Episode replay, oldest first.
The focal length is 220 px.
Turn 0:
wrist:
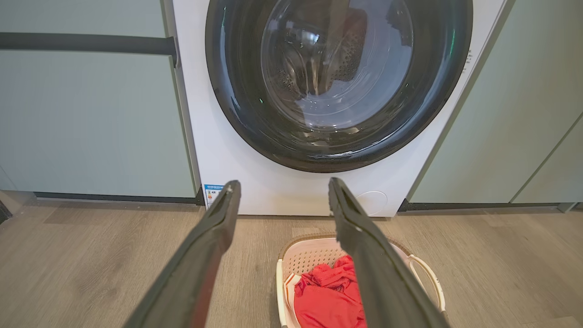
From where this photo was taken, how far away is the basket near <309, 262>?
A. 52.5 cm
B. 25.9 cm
A.
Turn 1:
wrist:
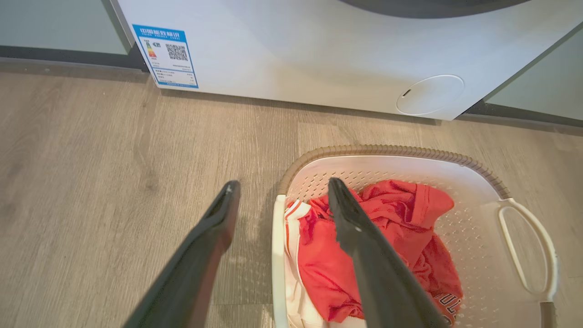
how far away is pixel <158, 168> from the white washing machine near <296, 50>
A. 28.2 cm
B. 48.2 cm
A.
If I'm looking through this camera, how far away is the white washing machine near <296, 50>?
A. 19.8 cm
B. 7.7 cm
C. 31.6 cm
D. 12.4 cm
C.
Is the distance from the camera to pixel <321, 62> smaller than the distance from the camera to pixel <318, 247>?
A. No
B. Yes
A.
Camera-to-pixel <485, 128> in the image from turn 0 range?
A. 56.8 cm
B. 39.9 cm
A.
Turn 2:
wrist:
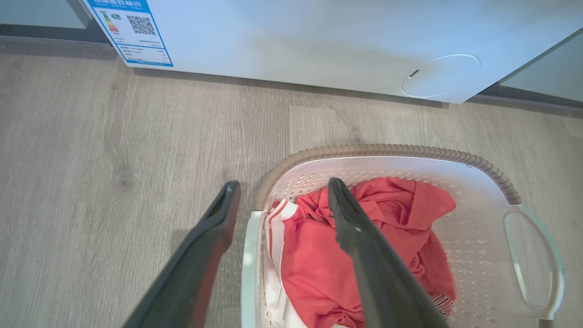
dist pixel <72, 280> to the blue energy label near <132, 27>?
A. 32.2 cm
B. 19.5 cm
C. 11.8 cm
A.
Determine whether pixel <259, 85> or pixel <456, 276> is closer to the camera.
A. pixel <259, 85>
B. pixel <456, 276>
B.
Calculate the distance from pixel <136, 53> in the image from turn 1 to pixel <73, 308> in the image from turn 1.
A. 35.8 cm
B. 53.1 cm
A.
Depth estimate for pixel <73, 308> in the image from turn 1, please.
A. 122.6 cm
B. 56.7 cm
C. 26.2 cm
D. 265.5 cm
C.
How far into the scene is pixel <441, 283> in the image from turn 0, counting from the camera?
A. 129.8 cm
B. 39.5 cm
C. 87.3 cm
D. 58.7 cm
D.
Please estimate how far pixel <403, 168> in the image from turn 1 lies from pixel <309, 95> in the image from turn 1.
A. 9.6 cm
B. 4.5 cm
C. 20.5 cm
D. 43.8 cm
C.
